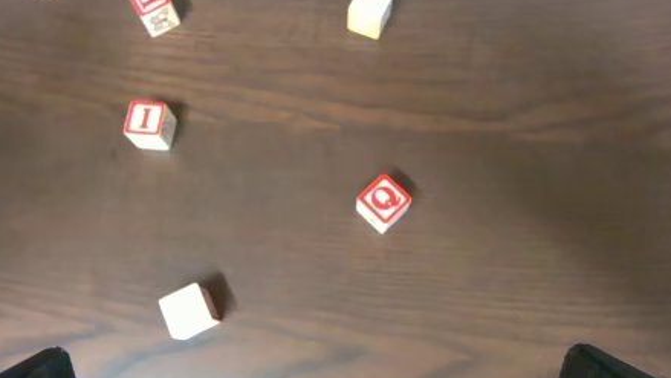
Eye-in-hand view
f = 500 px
Question: How much distance lies between the spot at column 268, row 184 and the spot at column 178, row 19, point to point? [millimetres] A rough figure will do.
Answer: Around 182 millimetres.

Question: How much distance lies between the spot at column 23, row 65 and the spot at column 580, row 87, point to point? [millimetres] A rough figure will do.
Answer: Around 502 millimetres.

Question: How much distance lies between the spot at column 225, row 152 and the spot at column 320, row 193, point to point? [millimetres] A rough figure will do.
Answer: Around 89 millimetres.

Question: If I'm looking through this camera, how far away is the spot at column 268, row 184? [millimetres] A rough figure will do.
Answer: Around 411 millimetres.

Question: Give me the range from the camera to the spot at column 23, row 65. [millimetres] A rough figure will do.
Answer: Around 450 millimetres.

Question: From this vantage point, how far off is the spot at column 320, row 193? [millimetres] A rough figure will do.
Answer: Around 409 millimetres.

Question: How far off is the spot at column 580, row 87 from whoever took this picture? [millimetres] A rough figure will do.
Answer: Around 437 millimetres.

